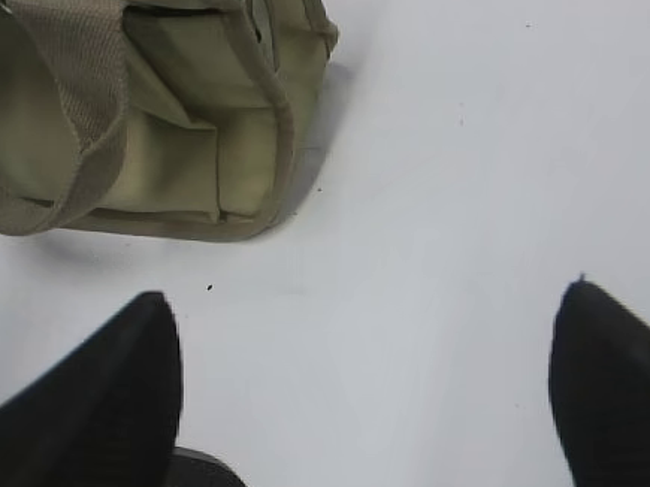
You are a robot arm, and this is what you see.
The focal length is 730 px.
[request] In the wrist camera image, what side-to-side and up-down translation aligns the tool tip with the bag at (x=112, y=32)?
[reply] left: 95 mm, then up: 13 mm
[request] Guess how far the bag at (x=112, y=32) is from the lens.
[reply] 287 mm
